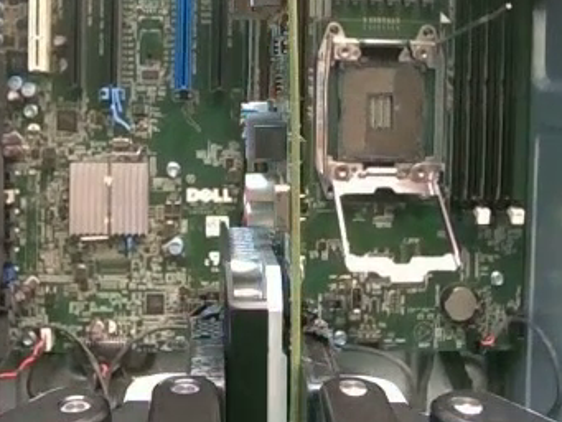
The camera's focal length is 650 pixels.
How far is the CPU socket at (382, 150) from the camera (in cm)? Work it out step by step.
Real size ≈ 13.9 cm
Edges: (374, 39), (392, 280)
Apparent size = √((392 - 374)² + (280 - 39)²) = 242 px
Distance from the camera = focal length · real size / apparent size = 650 · 13.9 / 242 = 37.3 cm
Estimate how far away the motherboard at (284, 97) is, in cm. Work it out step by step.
Real size ≈ 30.3 cm
Edges: (8, 108), (523, 88)
Apparent size = √((523 - 8)² + (108 - 88)²) = 515 px
Distance from the camera = focal length · real size / apparent size = 650 · 30.3 / 515 = 38.2 cm
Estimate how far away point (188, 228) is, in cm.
38.0
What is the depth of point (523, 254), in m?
0.390
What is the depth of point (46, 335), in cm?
37.0
